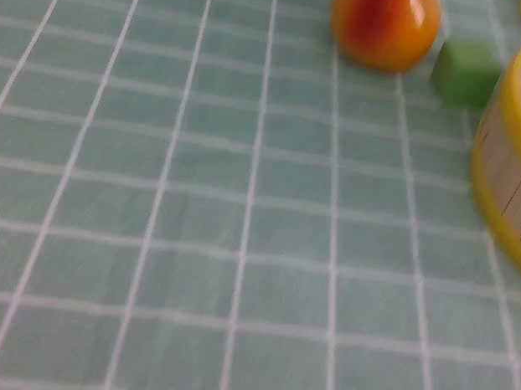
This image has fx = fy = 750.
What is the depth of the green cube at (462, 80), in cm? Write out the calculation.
Real size ≈ 5.0 cm
Edge pixels: (452, 105), (479, 43)
Size in pixels = √((479 − 452)² + (105 − 43)²) = 68 px
Depth = focal length × real size ÷ size in pixels = 750 × 5.0 ÷ 68 = 55.1 cm
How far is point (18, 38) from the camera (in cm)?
47.9
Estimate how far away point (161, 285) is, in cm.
36.5
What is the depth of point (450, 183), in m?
0.48
